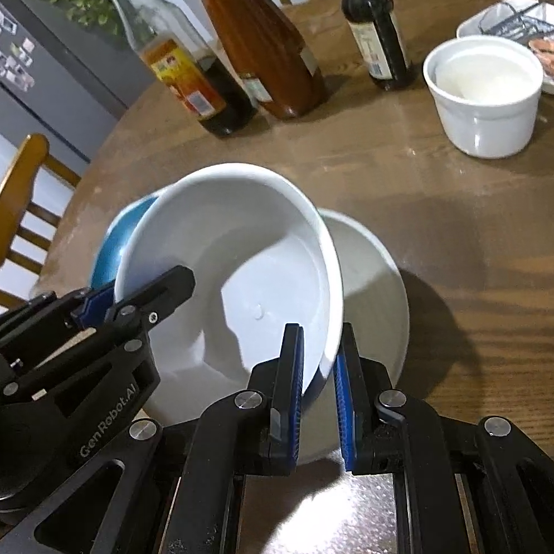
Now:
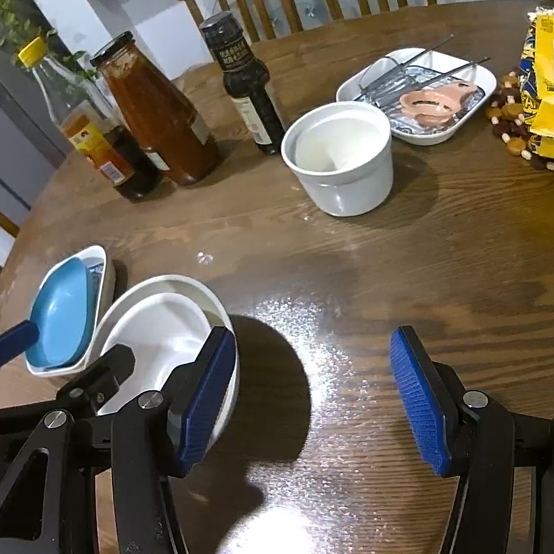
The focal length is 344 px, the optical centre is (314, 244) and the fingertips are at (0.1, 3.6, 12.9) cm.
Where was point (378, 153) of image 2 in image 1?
[533, 91]
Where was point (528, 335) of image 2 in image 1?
out of view
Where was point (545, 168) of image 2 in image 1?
out of view
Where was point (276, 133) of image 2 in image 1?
[396, 67]
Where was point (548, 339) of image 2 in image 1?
out of view
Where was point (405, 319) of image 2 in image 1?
out of view
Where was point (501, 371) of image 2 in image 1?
out of view
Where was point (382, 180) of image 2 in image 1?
[528, 122]
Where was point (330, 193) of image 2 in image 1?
[471, 131]
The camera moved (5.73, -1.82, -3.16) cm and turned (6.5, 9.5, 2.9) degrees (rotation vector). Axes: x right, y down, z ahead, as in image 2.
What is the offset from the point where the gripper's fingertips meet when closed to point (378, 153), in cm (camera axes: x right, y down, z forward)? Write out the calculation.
Match in image 1: (533, 91)
Lens distortion: too large to triangulate
Estimated depth ≈ 22.4 cm
Right of the camera ≈ 4.3 cm
Down from the camera ≈ -6.1 cm
From the fingertips = (right, down, depth) − fingertips = (4.3, -6.1, 22.4) − (0.1, 3.6, 12.9) = (4.2, -9.7, 9.5) cm
Between the fingers? no
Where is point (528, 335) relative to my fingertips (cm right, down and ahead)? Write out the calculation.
Match in image 1: out of view, so can't triangulate
Estimated depth ≈ 18.8 cm
Right of the camera ≈ 14.0 cm
Down from the camera ≈ 6.0 cm
From the fingertips = (right, down, depth) − fingertips = (14.0, 6.0, 18.8) − (0.1, 3.6, 12.9) = (13.9, 2.4, 5.9) cm
Between the fingers? no
